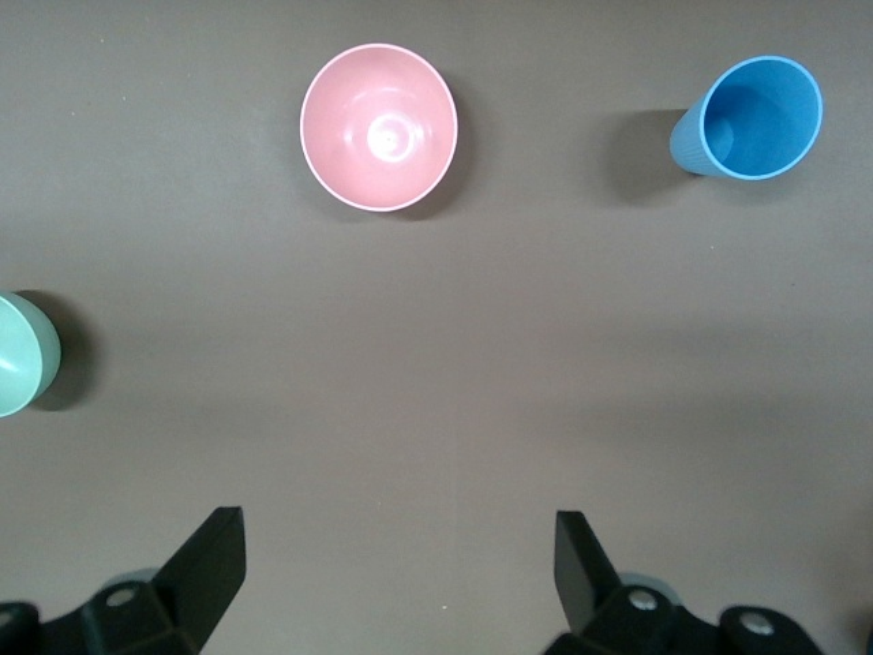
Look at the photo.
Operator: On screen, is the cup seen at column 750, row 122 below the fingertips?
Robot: no
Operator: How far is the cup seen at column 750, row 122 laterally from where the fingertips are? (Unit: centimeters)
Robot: right by 27.3
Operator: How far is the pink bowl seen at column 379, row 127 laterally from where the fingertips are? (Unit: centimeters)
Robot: left by 4.1
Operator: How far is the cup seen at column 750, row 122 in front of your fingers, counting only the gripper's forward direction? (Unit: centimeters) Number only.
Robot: 29.5
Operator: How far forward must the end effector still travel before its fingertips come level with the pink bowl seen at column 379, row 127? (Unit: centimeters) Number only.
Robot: 34.6
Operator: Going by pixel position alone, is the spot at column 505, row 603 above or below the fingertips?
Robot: below
